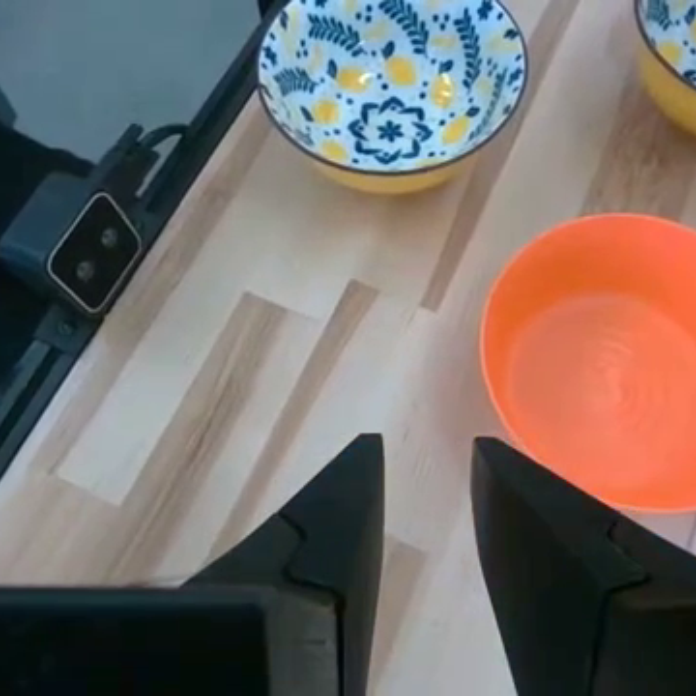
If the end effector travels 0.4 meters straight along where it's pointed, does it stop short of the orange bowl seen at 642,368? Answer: no
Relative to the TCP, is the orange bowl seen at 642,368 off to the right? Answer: yes
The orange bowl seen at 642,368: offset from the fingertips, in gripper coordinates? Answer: right: 0.110 meters; down: 0.047 meters; forward: 0.157 meters
